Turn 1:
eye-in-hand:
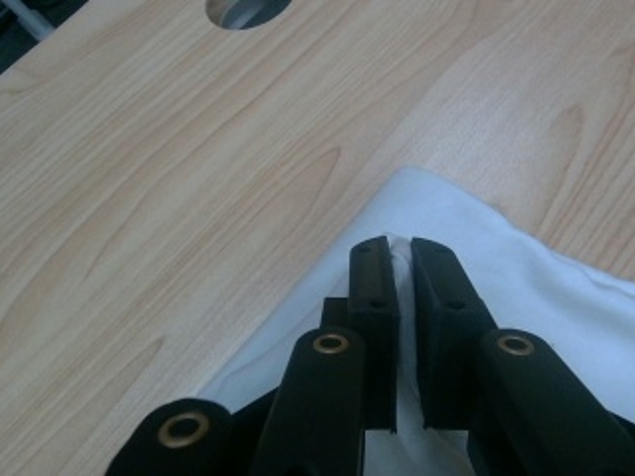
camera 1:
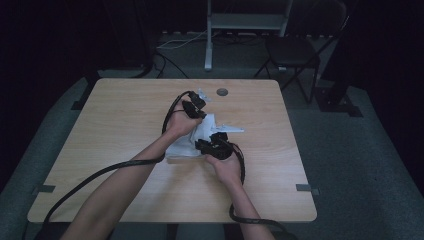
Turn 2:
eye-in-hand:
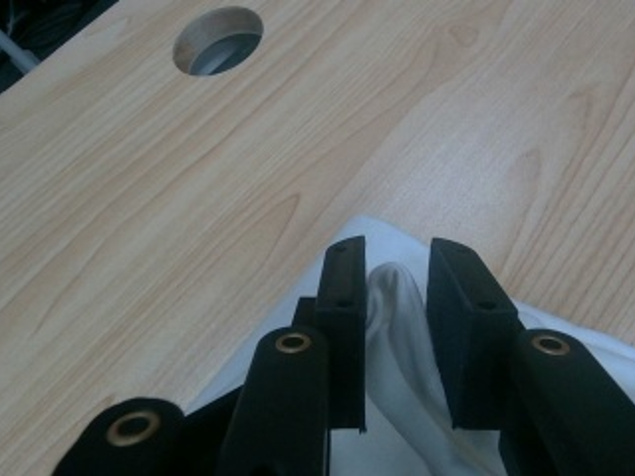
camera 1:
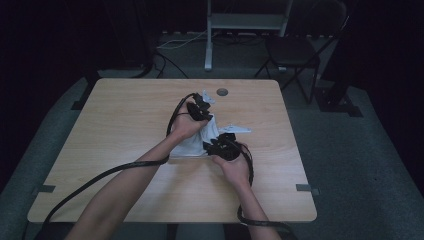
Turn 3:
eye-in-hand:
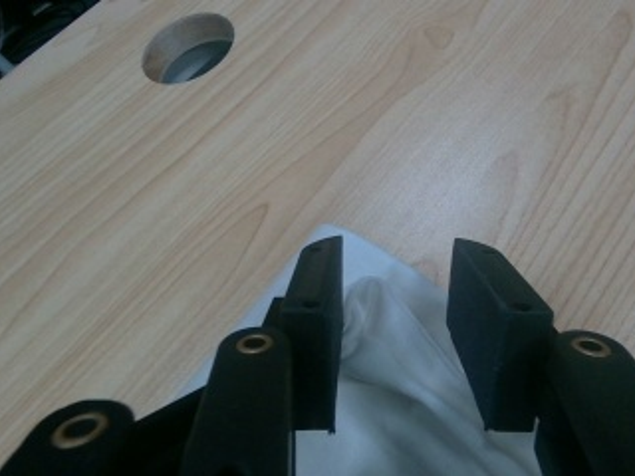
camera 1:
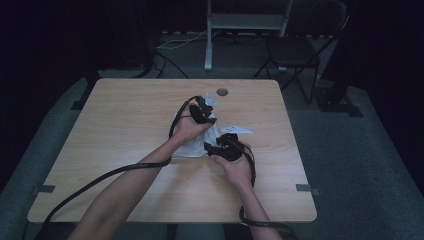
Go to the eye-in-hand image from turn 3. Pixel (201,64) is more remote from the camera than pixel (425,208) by 8 centimetres.
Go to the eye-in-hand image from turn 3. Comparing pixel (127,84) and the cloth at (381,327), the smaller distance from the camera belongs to the cloth at (381,327).
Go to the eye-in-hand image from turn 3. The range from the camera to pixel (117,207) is 19 centimetres.
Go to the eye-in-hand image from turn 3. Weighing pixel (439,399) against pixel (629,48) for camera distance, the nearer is pixel (439,399).
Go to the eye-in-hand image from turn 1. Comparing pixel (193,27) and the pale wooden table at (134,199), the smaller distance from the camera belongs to the pale wooden table at (134,199).
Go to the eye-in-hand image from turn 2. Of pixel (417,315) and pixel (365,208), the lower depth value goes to pixel (417,315).
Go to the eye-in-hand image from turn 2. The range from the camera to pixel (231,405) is 7 centimetres.
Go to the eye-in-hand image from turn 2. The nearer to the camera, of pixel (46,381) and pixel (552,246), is pixel (552,246).
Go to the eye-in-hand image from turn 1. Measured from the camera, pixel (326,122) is 18 centimetres away.
